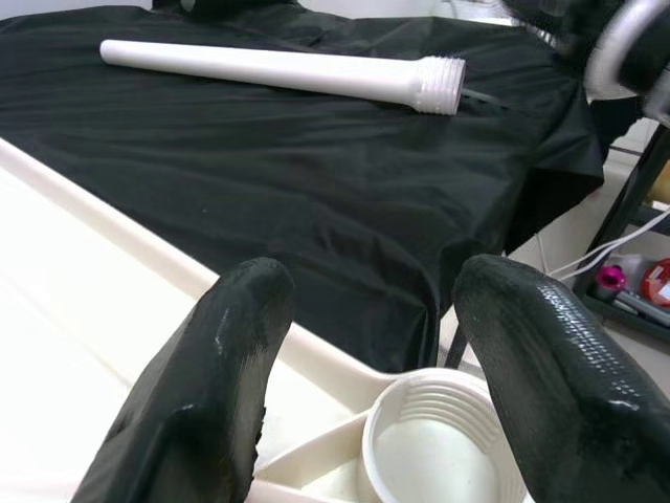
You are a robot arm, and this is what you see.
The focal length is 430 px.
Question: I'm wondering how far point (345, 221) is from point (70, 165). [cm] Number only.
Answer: 23.2

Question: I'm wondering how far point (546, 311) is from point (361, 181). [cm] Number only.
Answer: 24.9

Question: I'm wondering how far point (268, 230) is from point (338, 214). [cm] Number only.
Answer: 4.8

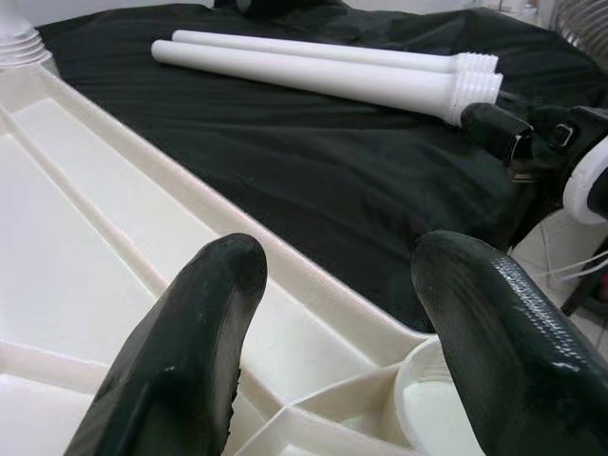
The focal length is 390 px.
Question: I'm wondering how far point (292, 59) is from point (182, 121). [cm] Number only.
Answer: 13.2

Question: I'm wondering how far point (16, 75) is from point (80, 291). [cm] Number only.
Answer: 23.2

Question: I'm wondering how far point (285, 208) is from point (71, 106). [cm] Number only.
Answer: 20.3

